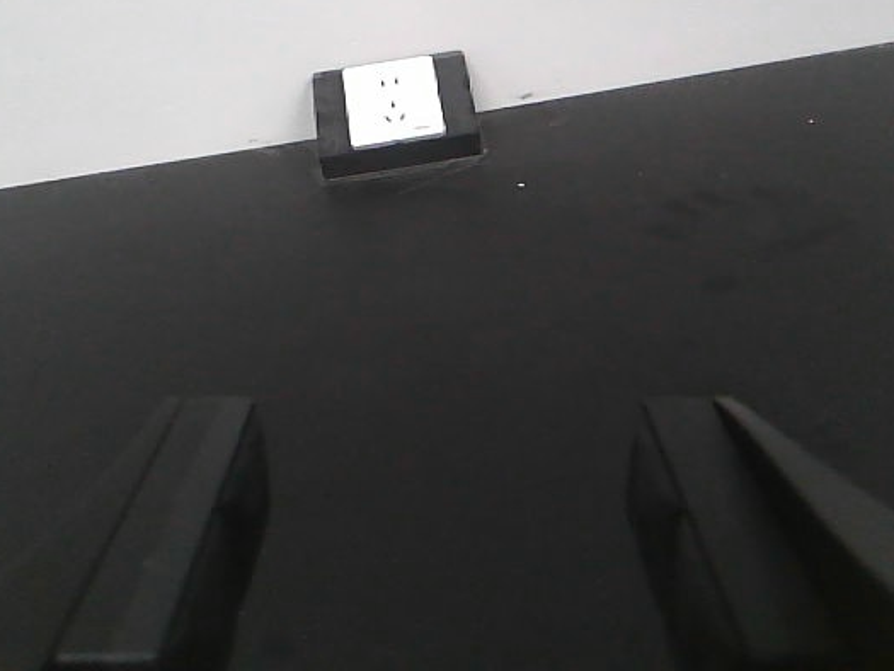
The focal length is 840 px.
Across, is the white power socket near (392, 99) bigger than 60mm? yep
